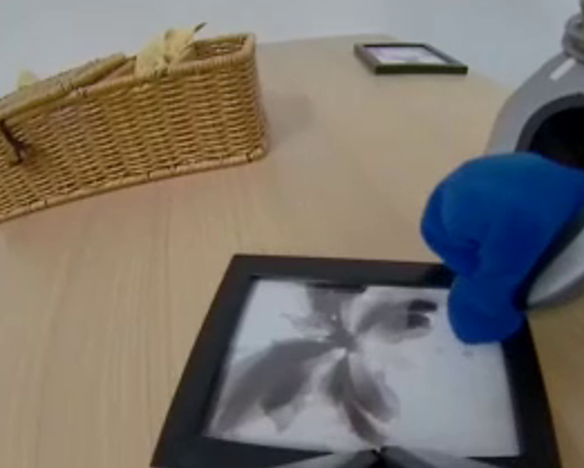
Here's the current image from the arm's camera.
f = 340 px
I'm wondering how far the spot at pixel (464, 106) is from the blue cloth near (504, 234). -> 344 mm
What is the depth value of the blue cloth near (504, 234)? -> 102 mm
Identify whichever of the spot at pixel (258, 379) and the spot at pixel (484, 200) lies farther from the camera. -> the spot at pixel (258, 379)
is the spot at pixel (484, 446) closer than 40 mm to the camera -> no
